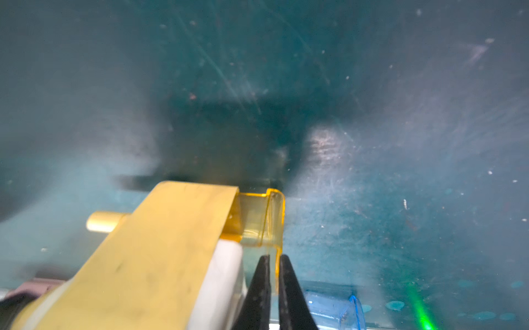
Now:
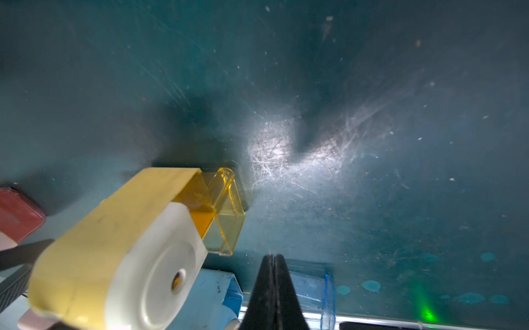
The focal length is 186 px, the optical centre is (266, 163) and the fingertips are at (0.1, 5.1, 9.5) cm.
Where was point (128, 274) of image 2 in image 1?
out of view
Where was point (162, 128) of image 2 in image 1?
[208, 135]
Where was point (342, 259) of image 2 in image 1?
[376, 283]
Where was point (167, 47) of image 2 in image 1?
[254, 34]
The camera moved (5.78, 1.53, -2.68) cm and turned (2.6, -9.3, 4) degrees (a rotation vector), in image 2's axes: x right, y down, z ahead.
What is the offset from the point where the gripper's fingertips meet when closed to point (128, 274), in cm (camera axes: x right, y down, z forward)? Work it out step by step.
Same point in image 1: out of view, so can't triangulate
Estimated depth ~ 7.6 cm
Right of the camera ~ -5.7 cm
Down from the camera ~ 4.3 cm
Offset = (right, down, depth) - fingertips = (-5.7, 4.3, 7.6) - (0.1, 5.1, 9.5) = (-5.8, -0.8, -1.9) cm
Between the fingers? no
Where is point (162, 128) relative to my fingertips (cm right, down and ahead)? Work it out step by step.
Same point in image 1: (208, 135)
Lens distortion: small
Corrected for the turn = (208, 135) rotated by (-2.6, 9.3, -4) degrees = (239, 147)
Disparity in x = 239 - 162 = 77 px
Pixels from centre = 239 - 266 = -27 px
Depth = (focal length * move right - pixels from centre * move ahead) / disparity = (186 * 5.78 - (-27) * (-2.68)) / 77 = (1075.08 - 72.36) / 77 = 1002.72 / 77 = 13.0 cm
Right of the camera ~ -7.2 cm
Down from the camera ~ -2.3 cm
Offset = (right, down, depth) - fingertips = (-7.2, -2.3, 13.0) - (0.1, 5.1, 9.5) = (-7.3, -7.4, 3.5) cm
Between the fingers? no
